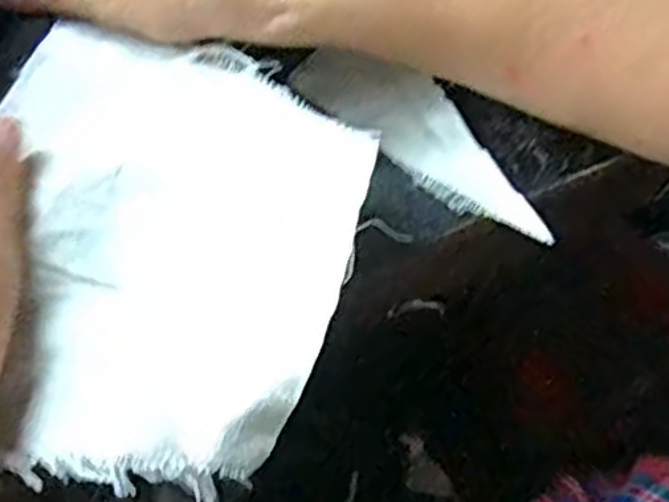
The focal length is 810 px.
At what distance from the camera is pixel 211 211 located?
11.23 inches

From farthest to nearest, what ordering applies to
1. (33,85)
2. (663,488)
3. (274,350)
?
(663,488) → (33,85) → (274,350)

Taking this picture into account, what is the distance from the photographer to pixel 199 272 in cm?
28.0

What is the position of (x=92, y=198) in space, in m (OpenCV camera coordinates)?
(-0.087, -0.019, 0.282)

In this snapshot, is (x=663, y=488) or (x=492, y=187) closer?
(x=492, y=187)

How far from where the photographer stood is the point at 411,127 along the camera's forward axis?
1.072ft

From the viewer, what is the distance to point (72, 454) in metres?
0.244

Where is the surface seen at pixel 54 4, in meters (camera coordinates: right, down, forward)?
(-0.106, -0.094, 0.297)

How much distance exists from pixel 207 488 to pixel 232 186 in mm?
103

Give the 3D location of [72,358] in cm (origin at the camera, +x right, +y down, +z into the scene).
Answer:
(-8.7, 3.5, 26.2)

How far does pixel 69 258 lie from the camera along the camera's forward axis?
27.4 centimetres

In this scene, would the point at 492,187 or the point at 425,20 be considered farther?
the point at 492,187

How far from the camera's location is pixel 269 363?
26.7 centimetres

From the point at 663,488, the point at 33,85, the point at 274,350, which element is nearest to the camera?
the point at 274,350

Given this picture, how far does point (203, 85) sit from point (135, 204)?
0.051 metres

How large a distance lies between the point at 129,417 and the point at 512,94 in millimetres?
178

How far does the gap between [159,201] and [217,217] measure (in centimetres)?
2.2

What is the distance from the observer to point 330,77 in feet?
1.097

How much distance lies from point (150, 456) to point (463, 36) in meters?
0.177

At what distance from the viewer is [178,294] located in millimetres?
277

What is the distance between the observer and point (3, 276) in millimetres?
252

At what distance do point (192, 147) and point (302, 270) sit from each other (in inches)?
2.42

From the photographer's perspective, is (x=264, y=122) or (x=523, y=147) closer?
(x=264, y=122)
